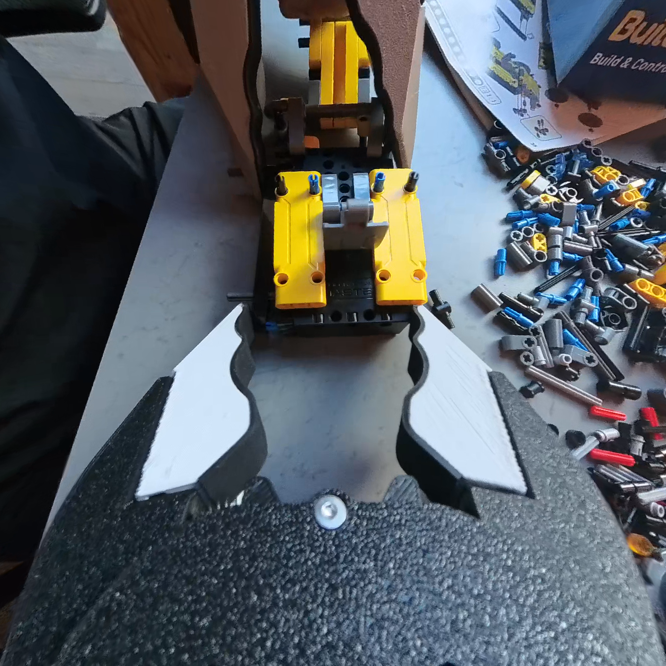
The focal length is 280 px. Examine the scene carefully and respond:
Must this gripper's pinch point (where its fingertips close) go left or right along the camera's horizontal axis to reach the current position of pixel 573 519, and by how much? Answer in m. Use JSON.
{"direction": "right", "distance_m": 0.047}

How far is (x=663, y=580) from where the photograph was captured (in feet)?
0.39

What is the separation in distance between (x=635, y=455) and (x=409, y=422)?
5.93 inches

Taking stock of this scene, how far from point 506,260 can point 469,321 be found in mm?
43

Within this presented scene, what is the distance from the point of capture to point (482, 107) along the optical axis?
0.20m

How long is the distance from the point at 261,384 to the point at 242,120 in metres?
0.13

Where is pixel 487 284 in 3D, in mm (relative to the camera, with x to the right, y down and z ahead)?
(92, -28, 166)

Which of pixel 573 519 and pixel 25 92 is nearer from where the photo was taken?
pixel 573 519

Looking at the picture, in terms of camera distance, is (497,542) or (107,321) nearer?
(497,542)

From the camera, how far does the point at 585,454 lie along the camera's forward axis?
0.466 feet

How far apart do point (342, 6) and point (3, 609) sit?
0.64 meters

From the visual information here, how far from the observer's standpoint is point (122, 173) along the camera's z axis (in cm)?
23.7

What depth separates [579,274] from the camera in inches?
6.57

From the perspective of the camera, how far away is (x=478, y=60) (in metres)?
0.20

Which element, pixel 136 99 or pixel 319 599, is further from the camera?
pixel 136 99

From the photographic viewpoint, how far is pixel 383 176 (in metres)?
0.14

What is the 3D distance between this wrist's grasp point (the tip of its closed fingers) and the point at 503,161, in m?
0.15

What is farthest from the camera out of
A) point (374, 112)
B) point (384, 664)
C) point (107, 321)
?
point (107, 321)

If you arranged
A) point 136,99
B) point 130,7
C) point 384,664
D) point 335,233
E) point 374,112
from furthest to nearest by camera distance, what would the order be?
point 136,99 → point 130,7 → point 374,112 → point 335,233 → point 384,664

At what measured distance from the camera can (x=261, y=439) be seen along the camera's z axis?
0.241ft

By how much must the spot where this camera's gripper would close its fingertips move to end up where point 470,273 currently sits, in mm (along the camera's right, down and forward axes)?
(83, -22, 15)

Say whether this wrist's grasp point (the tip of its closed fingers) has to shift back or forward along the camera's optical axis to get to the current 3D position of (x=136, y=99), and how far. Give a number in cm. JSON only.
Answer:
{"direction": "forward", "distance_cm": 91.6}

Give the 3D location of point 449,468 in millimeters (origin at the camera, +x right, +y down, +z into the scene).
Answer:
(26, 31, 63)

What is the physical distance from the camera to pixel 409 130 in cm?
14.3

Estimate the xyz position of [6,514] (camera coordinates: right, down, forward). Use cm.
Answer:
(-23.1, 12.8, 19.7)

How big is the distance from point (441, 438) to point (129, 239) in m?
0.26

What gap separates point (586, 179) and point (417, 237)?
13.6 cm
